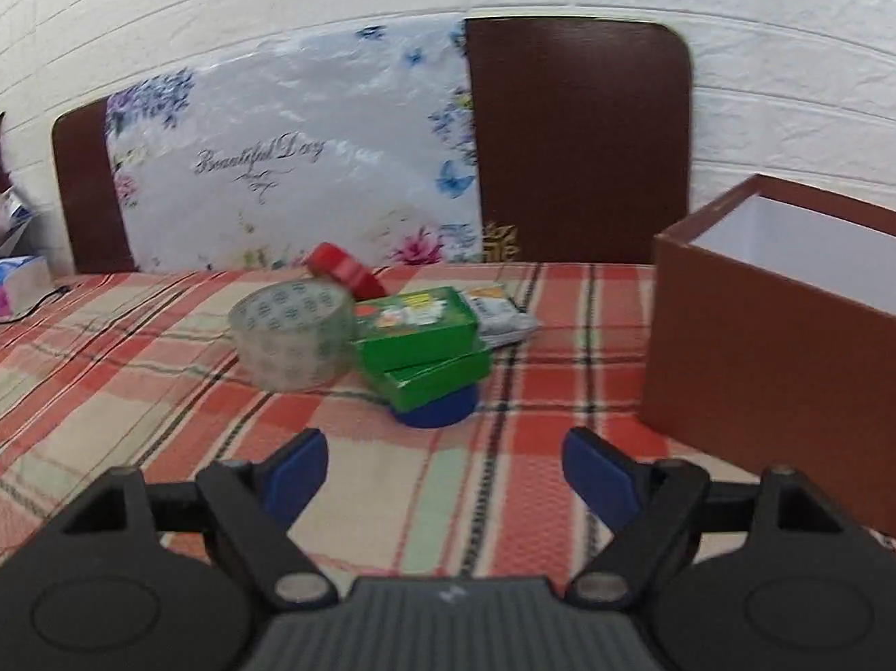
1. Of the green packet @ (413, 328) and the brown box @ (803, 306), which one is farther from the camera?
The green packet, I'd say.
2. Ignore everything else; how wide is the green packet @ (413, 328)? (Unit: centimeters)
Around 6.4 centimeters across.
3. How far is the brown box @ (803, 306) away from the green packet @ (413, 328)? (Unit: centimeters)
About 18.5 centimeters apart.
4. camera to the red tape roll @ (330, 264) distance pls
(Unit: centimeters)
35.2 centimeters.
